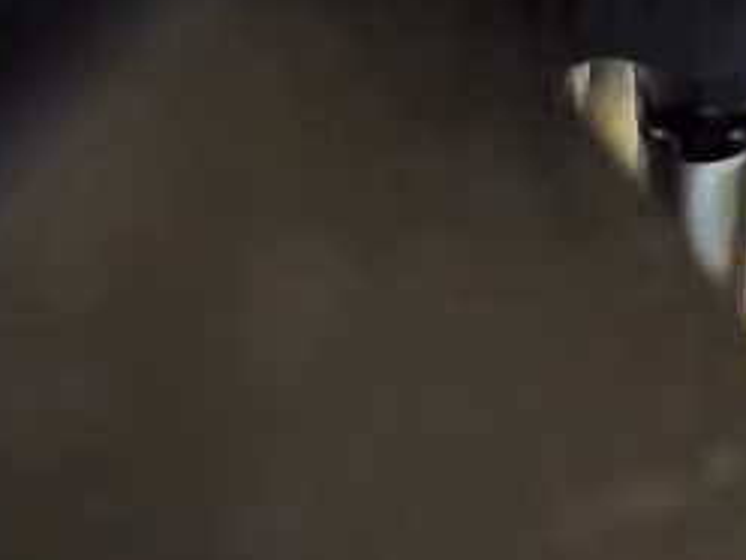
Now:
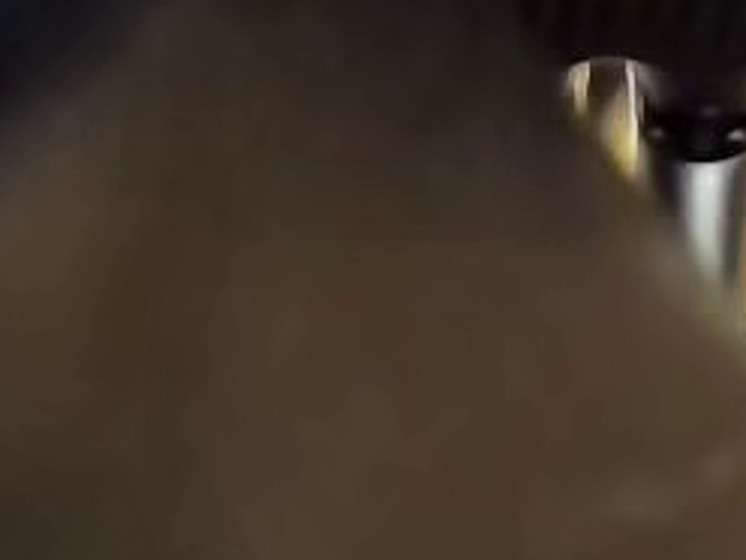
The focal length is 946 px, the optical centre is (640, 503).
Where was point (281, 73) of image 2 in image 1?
on the gripper
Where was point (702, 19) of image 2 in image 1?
on the gripper
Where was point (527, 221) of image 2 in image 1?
on the gripper
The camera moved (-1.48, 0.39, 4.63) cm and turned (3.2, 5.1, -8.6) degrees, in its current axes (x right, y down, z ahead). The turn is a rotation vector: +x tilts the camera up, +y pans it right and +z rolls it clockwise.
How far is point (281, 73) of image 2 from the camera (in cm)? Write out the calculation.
In image 1: it moves with the camera, so can't triangulate
Depth ≈ 5.3 cm
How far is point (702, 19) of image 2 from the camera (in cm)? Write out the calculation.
In image 1: it moves with the camera, so can't triangulate
Depth ≈ 6.8 cm
